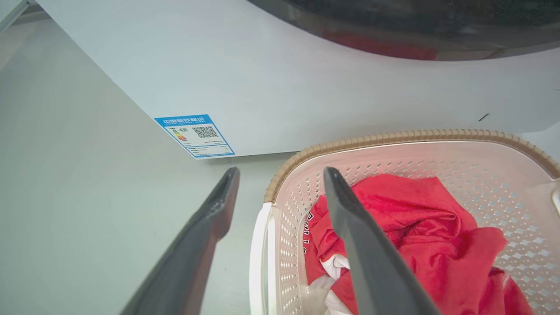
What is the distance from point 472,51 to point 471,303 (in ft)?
0.68

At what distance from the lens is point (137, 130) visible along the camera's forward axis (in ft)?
1.48

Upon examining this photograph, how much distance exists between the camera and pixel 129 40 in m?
0.17

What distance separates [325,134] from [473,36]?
0.587 feet

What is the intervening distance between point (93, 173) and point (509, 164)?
2.119 ft

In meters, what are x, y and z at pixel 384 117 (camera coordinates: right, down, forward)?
(0.128, -0.062, 0.263)

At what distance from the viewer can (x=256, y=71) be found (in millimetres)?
197

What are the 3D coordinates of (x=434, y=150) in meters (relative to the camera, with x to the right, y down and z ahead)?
(0.168, -0.019, 0.231)

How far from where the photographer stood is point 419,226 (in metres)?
0.23

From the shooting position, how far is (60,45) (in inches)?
23.58

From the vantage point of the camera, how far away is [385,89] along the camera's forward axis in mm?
218

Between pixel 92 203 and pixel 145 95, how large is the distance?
30.0 centimetres

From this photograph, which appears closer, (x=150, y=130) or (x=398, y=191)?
(x=398, y=191)

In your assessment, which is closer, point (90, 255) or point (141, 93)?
point (141, 93)

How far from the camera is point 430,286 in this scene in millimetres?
196

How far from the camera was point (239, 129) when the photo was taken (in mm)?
285

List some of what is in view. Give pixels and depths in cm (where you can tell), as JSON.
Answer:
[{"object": "white washing machine", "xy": [306, 78], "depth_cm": 20.5}, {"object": "handle", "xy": [258, 249]}, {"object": "blue label", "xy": [194, 134], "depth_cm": 29.4}]

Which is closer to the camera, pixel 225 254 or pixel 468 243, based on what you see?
pixel 468 243
